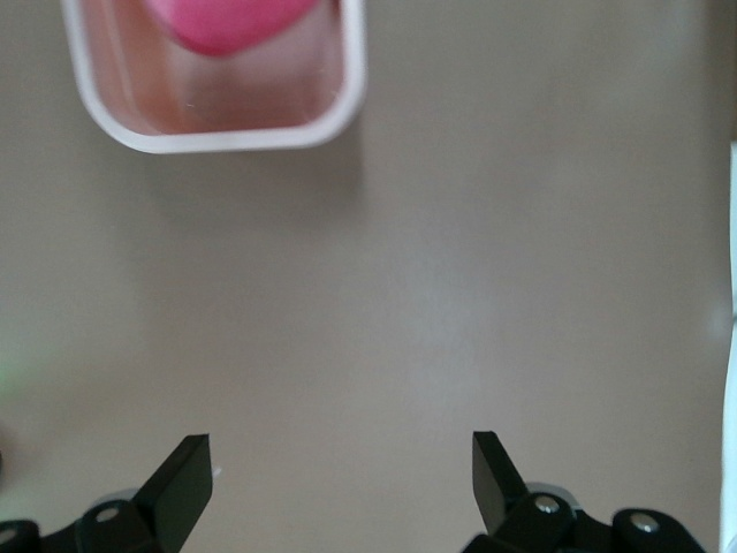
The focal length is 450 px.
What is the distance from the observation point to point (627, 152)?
50.5 centimetres

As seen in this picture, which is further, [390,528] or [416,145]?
[390,528]

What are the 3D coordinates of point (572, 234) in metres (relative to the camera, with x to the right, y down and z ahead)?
(0.238, -0.052, 0.523)

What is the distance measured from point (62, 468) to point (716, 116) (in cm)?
91.5

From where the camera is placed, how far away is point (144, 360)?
0.559 metres

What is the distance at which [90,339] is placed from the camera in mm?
554

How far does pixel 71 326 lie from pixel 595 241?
648mm

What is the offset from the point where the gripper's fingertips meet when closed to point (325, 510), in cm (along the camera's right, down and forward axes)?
(-5.1, 25.2, 43.1)

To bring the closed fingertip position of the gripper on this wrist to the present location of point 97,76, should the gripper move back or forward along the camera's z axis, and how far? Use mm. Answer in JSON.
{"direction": "forward", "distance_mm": 206}

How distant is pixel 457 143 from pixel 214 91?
279 mm

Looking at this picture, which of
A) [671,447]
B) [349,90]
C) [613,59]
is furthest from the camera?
[671,447]

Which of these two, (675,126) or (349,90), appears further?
(675,126)

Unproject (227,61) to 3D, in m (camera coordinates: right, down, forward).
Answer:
(-0.158, -0.238, 0.487)

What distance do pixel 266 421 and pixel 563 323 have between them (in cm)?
39.3

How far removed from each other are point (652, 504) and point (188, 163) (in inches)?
28.74

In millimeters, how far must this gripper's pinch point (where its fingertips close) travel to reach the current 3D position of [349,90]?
293

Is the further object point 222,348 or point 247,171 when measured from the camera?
point 222,348

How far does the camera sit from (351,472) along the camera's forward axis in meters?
0.584

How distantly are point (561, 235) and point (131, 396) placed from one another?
571mm

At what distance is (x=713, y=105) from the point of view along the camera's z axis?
49.4 cm

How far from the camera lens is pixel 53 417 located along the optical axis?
575 millimetres

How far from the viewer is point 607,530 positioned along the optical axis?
0.101m

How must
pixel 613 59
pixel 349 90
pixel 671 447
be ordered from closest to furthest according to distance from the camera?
pixel 349 90
pixel 613 59
pixel 671 447

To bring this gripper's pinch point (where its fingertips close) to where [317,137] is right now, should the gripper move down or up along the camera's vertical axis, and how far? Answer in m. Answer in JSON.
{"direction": "up", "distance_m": 0.177}

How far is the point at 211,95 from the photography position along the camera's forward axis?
495 millimetres

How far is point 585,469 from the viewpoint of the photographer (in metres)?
0.578

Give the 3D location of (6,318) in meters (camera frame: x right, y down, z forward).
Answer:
(-0.455, 0.050, 0.550)
